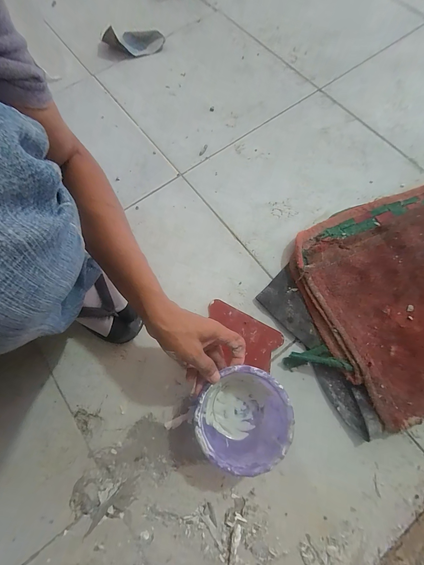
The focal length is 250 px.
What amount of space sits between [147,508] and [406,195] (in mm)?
692

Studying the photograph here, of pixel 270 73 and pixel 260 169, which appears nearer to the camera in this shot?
pixel 260 169

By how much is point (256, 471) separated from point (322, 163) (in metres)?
0.559

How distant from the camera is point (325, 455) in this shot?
1.252ft

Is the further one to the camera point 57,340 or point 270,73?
point 270,73

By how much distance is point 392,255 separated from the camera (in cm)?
44.3

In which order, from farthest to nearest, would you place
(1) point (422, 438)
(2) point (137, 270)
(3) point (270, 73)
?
(3) point (270, 73) → (1) point (422, 438) → (2) point (137, 270)

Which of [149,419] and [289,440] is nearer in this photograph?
[289,440]

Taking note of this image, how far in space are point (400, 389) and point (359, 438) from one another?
97 mm

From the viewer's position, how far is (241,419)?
386mm

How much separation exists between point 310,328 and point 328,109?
51.2 centimetres

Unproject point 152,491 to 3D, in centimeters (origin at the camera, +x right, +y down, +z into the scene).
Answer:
(-8.7, 30.6, 37.4)

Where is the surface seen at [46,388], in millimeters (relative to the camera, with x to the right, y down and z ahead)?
(-275, 177, 425)

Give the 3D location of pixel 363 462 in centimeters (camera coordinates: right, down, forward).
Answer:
(22.3, 26.5, 37.5)

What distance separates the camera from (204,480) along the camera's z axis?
1.233 feet

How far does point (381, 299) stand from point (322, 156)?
12.63 inches

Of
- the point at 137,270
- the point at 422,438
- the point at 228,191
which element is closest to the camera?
the point at 137,270

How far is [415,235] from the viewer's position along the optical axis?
450mm

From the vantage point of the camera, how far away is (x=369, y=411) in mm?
374

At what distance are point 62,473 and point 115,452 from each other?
0.083 meters

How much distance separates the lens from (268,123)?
0.575 metres

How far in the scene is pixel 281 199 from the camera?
0.509 meters

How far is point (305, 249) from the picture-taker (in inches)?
17.89
